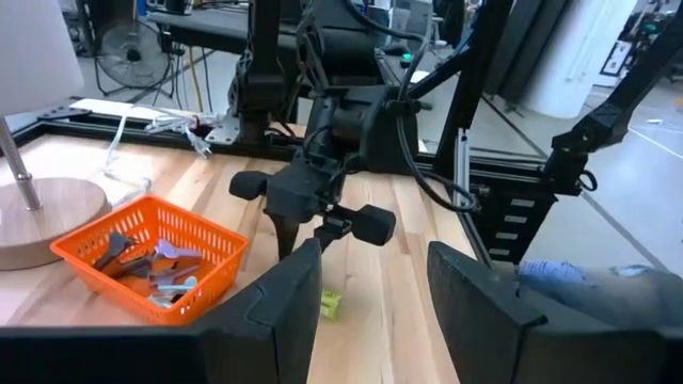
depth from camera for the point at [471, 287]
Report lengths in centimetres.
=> 7.6 centimetres
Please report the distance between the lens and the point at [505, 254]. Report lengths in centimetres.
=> 76.1 centimetres
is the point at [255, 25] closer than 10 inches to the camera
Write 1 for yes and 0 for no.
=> 0
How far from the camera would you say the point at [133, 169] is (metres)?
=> 0.535 metres
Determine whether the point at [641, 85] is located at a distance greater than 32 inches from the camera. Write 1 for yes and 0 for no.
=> 0
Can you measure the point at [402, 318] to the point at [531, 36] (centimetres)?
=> 371.5 centimetres
